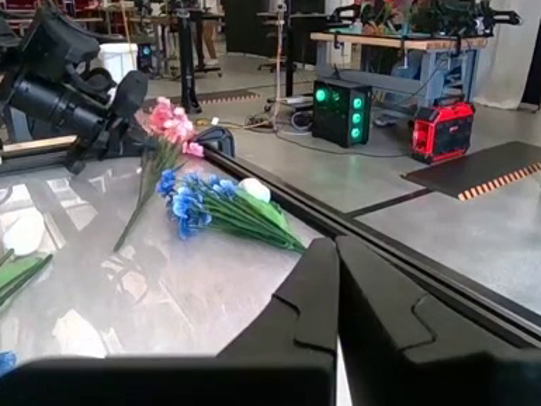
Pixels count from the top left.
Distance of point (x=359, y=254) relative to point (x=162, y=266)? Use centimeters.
37.1 cm
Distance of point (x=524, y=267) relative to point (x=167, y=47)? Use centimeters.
481.5 cm
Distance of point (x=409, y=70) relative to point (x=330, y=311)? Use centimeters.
370.0 cm
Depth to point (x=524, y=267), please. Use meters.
2.004 m
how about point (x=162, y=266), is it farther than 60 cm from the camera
nope
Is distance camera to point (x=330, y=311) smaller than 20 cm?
yep
